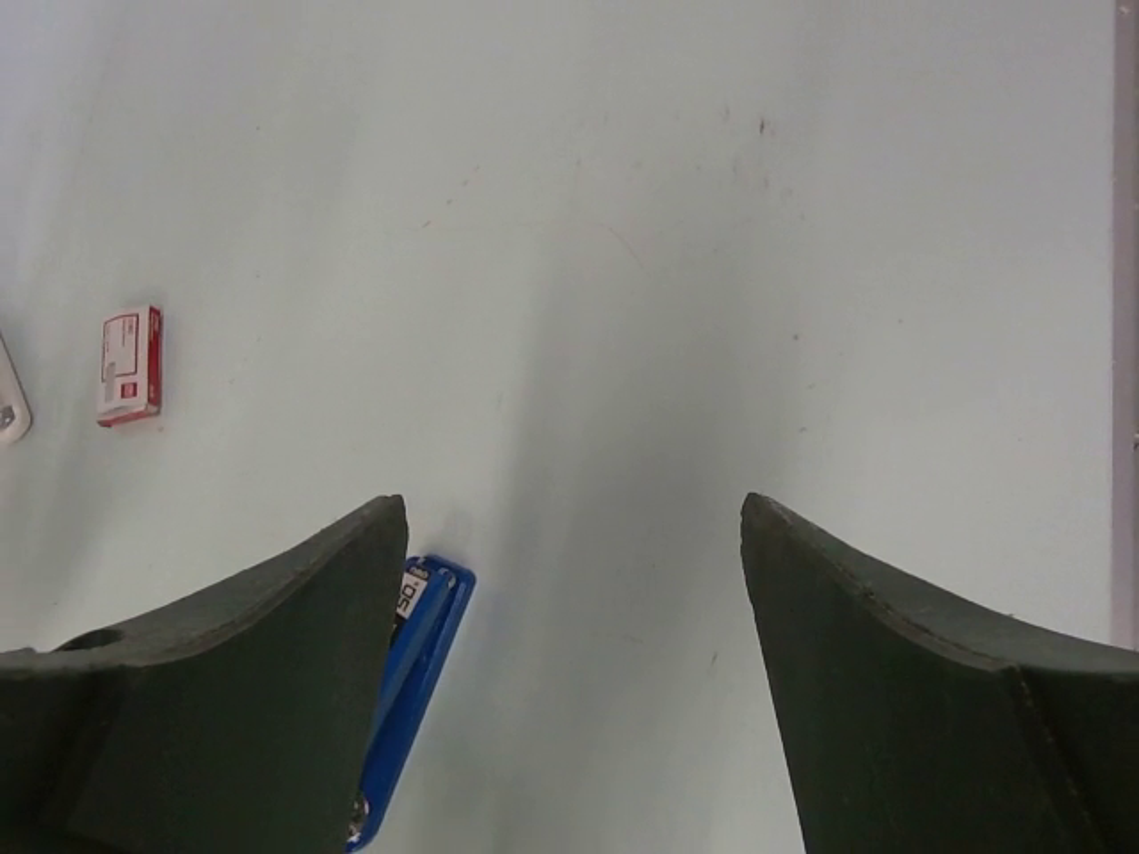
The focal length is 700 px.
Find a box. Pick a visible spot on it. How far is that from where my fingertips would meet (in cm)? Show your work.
Where the fingertips would meet: at (571, 510), depth: about 14.9 cm
Box: at (132, 333), depth: about 44.5 cm
Ahead = object depth - fingertip depth = 44.5 - 14.9 = 29.6 cm
Right of the fingertips: about -28.6 cm
Down from the fingertips: about -8.0 cm
Distance = sqrt(ahead^2 + right^2 + down^2) = sqrt(29.6^2 + (-28.6)^2 + (-8.0)^2) = 41.9 cm
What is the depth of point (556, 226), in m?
0.404
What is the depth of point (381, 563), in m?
0.130
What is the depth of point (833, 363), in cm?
34.5
